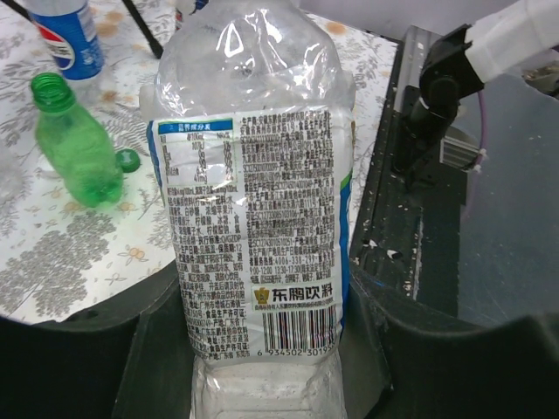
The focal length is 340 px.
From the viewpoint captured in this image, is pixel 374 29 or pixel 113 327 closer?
pixel 113 327

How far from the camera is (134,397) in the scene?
7.1 centimetres

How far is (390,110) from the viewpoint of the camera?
0.562m

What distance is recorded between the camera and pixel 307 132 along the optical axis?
3.42 inches

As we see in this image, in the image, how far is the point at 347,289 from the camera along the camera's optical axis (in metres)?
0.100

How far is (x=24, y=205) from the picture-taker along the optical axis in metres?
0.383

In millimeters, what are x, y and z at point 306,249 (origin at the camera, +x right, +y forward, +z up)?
(9, 91, -10)

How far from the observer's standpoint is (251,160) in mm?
88

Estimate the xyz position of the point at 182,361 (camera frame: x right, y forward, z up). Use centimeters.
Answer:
(-2.8, 10.5, -4.6)

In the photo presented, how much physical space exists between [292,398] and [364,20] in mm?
779

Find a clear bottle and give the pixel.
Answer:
[258, 192]

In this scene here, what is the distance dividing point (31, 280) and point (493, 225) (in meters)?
0.573

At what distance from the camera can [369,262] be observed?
422 millimetres

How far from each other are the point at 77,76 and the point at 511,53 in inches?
19.75

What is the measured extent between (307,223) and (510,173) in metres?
0.578

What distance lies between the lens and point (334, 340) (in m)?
0.098

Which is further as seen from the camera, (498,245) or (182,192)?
(498,245)

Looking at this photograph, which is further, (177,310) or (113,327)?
(177,310)
